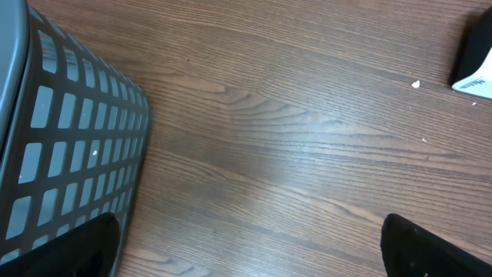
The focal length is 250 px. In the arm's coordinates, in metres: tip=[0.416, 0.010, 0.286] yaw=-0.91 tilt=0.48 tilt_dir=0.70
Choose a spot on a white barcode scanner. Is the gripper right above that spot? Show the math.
White barcode scanner: pixel (473, 76)
Going straight down, the gripper lands at: (250, 165)
Error right in the image ≈ 0.293 m
Error up in the image ≈ 0.124 m
Image right, in the arm's axes = (cos(yaw), sin(yaw)) = (cos(-0.91), sin(-0.91)) = (0.614, -0.790)
Image up, in the arm's axes = (-sin(yaw), cos(yaw)) = (0.790, 0.614)
Move = error right × image right + error up × image up = 0.293 × (0.614, -0.790) + 0.124 × (0.790, 0.614) = (0.278, -0.155) m
New position = tip + move = (0.416, 0.010) + (0.278, -0.155) = (0.694, -0.145) m
Distance to move = √(0.278² + (-0.155)²) = 0.318 m
Lined up (within 0.02 m)? 0.318 ≥ 0.02, so no
